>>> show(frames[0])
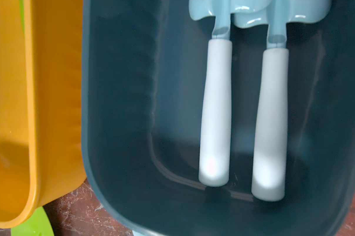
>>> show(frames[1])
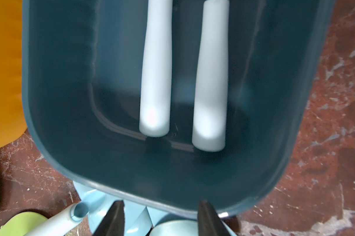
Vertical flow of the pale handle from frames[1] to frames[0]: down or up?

down

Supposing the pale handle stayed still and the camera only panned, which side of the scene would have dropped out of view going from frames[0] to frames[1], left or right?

left

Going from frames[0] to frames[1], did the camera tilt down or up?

down

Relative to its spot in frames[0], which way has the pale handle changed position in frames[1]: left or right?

left

